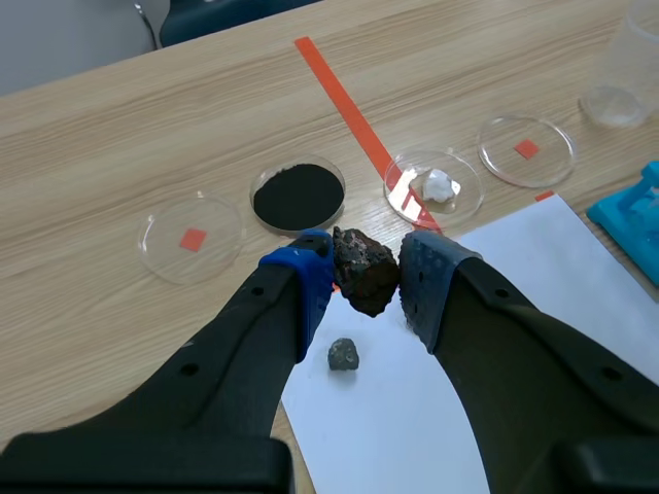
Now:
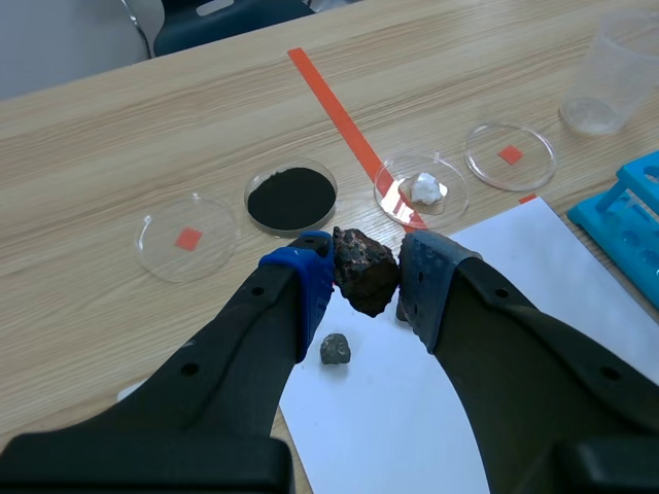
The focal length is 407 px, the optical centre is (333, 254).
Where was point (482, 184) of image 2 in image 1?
[496, 181]
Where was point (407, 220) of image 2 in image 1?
[417, 219]
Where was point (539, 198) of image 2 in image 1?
[556, 195]
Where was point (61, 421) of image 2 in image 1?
[66, 426]
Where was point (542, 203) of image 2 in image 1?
[559, 200]
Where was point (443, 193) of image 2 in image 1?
[455, 191]
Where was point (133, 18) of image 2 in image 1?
[138, 6]
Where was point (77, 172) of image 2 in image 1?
[81, 170]
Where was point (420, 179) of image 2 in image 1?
[432, 176]
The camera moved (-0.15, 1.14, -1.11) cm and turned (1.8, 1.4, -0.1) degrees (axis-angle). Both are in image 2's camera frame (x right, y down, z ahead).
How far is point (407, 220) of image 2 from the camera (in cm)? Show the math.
Same point in image 1: (417, 219)
Lens distortion: small
With the camera's turn undone = (417, 219) rotated by (-1.8, -1.4, 0.1) degrees = (407, 232)
Disparity in y = 232 − 220 = 12 px
Pixels from centre = 232 − 254 = -22 px
Depth = (focal length × move down − pixels from centre × move ahead) ÷ disparity = (407 × 1.14 − (-22) × (-1.11)) ÷ 12 = (463.98 − 24.42) ÷ 12 = 439.56 ÷ 12 = 36.6 cm
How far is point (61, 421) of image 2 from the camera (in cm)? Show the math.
Same point in image 1: (66, 426)
Lens distortion: small
With the camera's turn undone = (66, 426) rotated by (-1.8, -1.4, 0.1) degrees = (47, 444)
Disparity in y = 444 − 421 = 23 px
Pixels from centre = 444 − 254 = 190 px
Depth = (focal length × move down − pixels from centre × move ahead) ÷ disparity = (407 × 1.14 − 190 × (-1.11)) ÷ 23 = (463.98 − (-210.9)) ÷ 23 = 674.88 ÷ 23 = 29.3 cm
